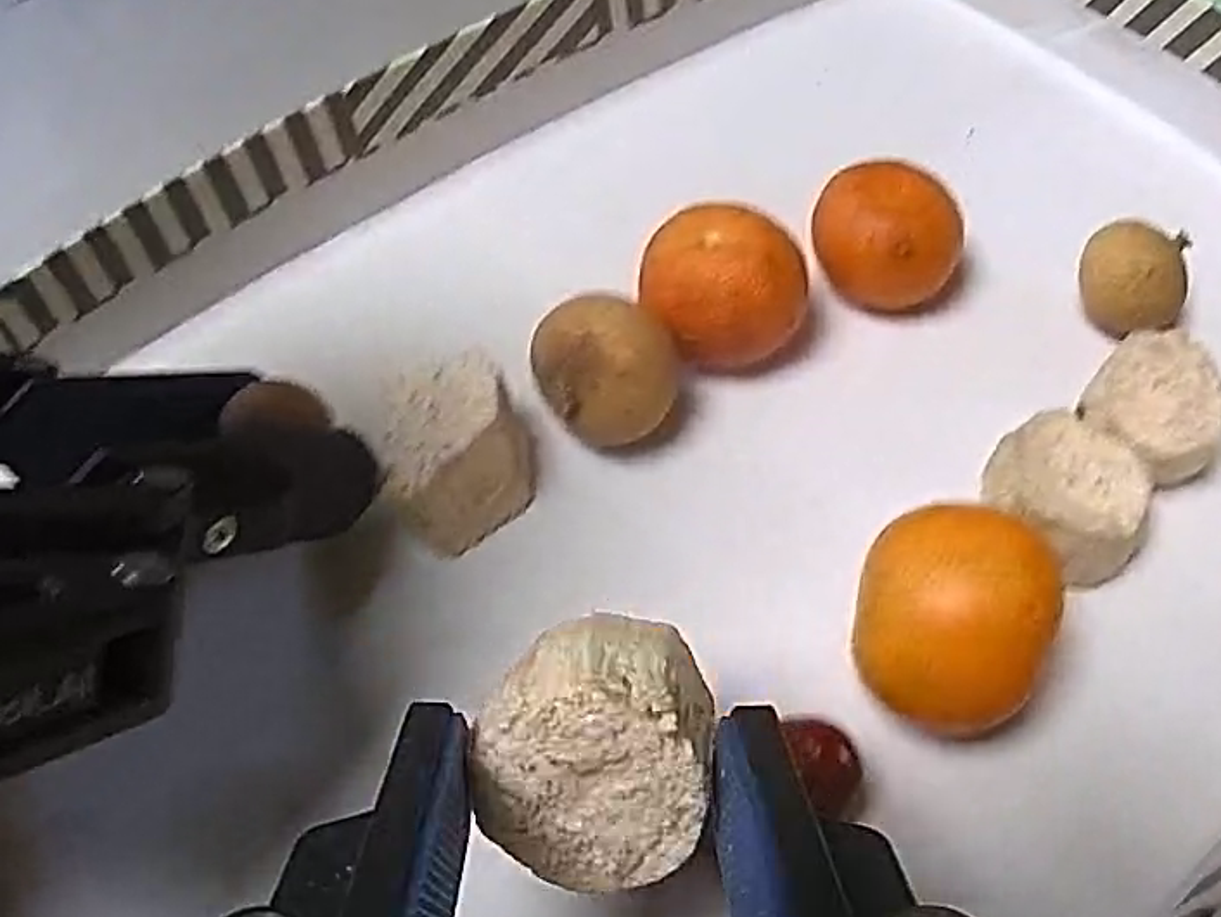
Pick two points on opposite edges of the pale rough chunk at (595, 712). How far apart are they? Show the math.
Actual size ≈ 3.3 cm
Edge pixels: (579, 893), (605, 614)
Apparent size = √((605 - 579)² + (893 - 614)²) = 280 px
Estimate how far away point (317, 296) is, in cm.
23.7
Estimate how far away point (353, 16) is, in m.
2.147
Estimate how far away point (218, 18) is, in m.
2.317
